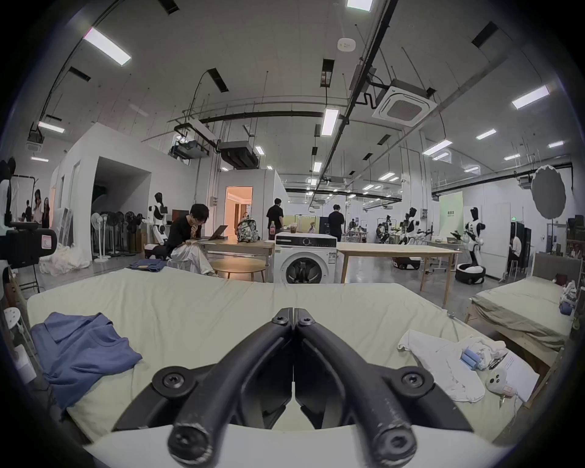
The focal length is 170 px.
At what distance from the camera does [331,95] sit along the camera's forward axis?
4395mm

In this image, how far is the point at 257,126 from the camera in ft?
21.85

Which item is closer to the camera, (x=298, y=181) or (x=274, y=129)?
(x=274, y=129)

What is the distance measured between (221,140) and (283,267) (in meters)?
6.39

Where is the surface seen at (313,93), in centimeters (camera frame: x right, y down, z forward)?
(68.8, -457.1, 437.6)

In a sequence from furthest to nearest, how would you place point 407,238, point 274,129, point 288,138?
point 288,138 → point 274,129 → point 407,238

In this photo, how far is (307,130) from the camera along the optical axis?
6.93 m

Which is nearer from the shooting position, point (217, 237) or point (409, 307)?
point (409, 307)

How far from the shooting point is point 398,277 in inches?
127.68

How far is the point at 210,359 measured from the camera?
37.2cm

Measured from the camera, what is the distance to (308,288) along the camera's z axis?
1010 mm

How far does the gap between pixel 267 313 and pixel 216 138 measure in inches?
211.19

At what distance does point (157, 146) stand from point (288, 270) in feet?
24.70

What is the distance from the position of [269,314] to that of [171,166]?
6321mm

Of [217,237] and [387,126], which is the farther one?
[387,126]

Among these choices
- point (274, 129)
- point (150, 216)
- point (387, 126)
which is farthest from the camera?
point (274, 129)

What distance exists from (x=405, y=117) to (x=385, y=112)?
46.9 centimetres

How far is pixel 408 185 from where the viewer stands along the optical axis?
569.9 centimetres

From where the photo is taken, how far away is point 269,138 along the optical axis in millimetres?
7850

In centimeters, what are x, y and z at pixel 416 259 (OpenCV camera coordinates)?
(314.1, 64.0, 364.3)

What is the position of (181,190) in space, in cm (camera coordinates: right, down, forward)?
(-404.9, -159.0, 536.5)

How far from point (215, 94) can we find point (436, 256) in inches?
284.87

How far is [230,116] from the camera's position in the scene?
12.132 feet
